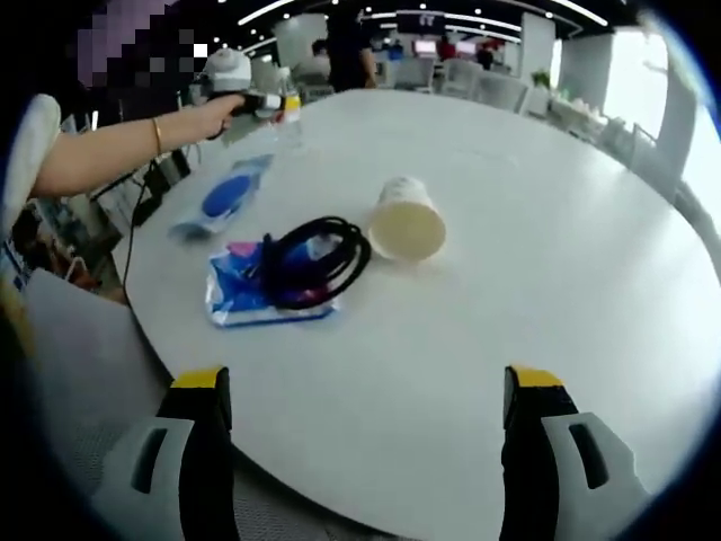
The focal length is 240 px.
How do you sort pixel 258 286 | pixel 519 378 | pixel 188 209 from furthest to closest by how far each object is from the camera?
pixel 188 209
pixel 258 286
pixel 519 378

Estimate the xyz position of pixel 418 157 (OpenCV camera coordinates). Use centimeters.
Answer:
(9.4, -19.2, 38.1)

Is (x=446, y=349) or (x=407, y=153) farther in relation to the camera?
(x=407, y=153)

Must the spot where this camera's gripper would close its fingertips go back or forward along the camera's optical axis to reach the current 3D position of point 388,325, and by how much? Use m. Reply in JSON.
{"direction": "forward", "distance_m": 0.067}

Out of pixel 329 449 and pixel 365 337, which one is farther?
pixel 365 337

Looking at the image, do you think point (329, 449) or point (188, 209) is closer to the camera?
point (329, 449)

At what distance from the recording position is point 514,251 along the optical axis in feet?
0.765

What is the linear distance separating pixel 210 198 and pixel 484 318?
42.4 centimetres

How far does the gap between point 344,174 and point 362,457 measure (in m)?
0.359

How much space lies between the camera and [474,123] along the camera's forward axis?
1.729 ft

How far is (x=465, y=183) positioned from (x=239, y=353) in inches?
14.24

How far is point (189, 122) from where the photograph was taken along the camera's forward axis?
0.206m

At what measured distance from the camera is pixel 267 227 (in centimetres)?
28.8

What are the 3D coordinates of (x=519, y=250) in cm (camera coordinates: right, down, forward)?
(17.9, -1.8, 23.4)

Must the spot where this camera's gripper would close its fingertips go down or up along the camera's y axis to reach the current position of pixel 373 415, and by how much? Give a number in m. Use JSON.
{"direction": "down", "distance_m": 0.052}

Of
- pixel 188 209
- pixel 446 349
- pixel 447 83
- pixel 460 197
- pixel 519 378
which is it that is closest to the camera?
pixel 519 378

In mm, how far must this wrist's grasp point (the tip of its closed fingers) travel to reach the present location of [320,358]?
73

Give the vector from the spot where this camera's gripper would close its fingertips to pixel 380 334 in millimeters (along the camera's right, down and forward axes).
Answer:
(1, 0, 63)

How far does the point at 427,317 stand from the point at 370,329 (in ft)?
0.164

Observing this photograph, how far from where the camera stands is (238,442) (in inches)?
5.21

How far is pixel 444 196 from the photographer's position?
0.302 m

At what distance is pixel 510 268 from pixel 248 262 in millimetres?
279

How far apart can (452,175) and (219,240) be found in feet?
1.170

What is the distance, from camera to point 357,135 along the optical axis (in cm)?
46.5

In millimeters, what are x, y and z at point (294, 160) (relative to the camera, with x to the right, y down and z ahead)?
(-133, -201, 409)

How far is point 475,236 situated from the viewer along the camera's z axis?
25.2cm

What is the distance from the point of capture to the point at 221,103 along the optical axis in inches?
9.07
